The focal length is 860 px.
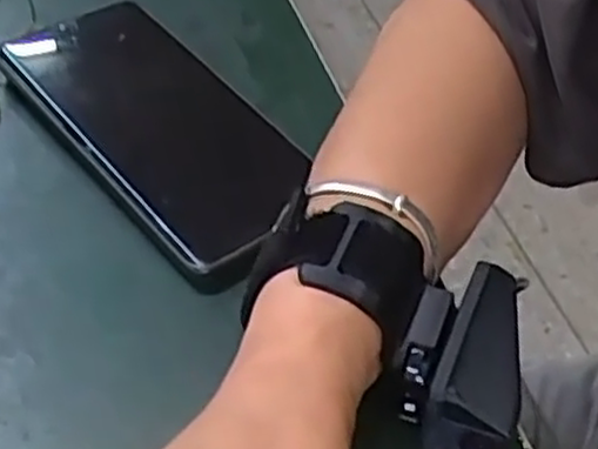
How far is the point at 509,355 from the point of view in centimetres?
27.2

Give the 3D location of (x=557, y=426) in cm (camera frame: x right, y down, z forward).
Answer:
(14.8, 11.6, 48.8)

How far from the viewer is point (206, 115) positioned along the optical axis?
38.4cm

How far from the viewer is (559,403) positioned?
49.7 cm

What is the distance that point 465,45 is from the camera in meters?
0.328

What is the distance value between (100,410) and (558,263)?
1.101m

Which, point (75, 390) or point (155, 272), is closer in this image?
point (75, 390)

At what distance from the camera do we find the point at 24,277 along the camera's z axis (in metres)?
0.333

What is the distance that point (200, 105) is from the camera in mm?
386

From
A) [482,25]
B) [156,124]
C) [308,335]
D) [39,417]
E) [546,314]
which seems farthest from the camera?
[546,314]

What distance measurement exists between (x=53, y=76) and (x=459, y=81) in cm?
18.2

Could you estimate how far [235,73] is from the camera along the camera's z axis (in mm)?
410

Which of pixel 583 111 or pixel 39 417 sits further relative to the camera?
pixel 583 111

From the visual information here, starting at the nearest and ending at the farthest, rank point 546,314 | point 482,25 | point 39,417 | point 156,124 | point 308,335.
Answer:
1. point 308,335
2. point 39,417
3. point 482,25
4. point 156,124
5. point 546,314

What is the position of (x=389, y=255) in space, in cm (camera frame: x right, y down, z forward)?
(2.8, 1.0, 26.7)

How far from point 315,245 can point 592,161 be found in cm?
16.9

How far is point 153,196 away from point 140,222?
0.042 ft

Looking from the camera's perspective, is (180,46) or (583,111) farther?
(180,46)

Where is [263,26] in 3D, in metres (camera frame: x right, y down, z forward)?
(-0.018, -0.100, 0.440)

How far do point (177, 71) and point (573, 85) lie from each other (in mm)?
176

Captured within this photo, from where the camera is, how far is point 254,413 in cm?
21.8

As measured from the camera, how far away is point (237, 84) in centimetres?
40.5

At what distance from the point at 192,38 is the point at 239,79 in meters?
0.036
